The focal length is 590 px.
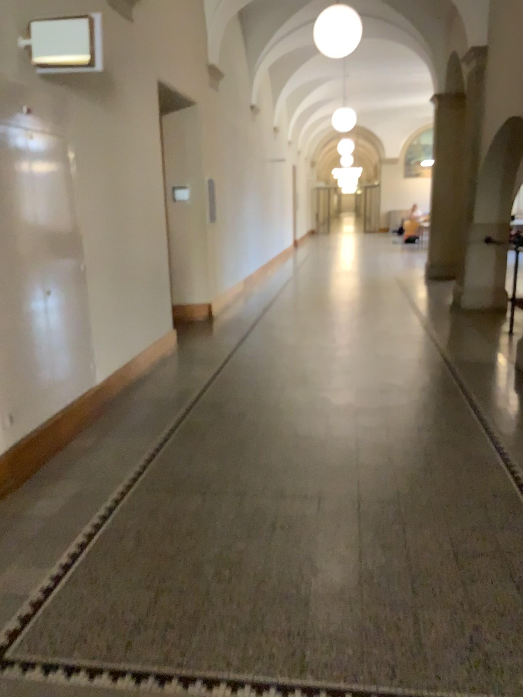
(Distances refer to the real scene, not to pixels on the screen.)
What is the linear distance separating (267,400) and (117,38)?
3068 mm

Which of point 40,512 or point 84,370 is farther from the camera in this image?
point 84,370

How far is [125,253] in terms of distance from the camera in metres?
4.92

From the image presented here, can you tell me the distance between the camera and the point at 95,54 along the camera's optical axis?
10.9ft

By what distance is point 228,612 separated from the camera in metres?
2.17

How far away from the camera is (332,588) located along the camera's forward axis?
2295 mm

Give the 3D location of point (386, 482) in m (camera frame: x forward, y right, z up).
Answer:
(3.16, 0.68, -0.76)

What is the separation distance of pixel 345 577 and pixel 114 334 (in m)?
2.96

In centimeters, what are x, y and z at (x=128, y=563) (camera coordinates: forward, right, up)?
(250, -56, -95)

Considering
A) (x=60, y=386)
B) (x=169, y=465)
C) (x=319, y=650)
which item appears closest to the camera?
(x=319, y=650)

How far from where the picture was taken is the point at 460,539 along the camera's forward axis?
2.62 metres

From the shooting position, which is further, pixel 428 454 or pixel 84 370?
pixel 84 370

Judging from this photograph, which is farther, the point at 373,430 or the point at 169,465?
the point at 373,430

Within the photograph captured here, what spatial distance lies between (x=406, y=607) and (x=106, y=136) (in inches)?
152

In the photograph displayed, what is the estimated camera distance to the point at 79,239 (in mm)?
4043

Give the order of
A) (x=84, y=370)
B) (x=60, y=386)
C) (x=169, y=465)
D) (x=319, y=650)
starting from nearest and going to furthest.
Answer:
(x=319, y=650) < (x=169, y=465) < (x=60, y=386) < (x=84, y=370)

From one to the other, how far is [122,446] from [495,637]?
240 centimetres

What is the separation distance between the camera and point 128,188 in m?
4.99

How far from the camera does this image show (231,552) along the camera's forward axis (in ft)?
8.39

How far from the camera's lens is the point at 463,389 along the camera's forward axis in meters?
4.59

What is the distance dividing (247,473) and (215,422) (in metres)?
0.84

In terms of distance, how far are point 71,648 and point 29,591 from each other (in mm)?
422

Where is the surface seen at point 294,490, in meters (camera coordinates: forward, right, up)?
(3.11, 0.18, -0.79)
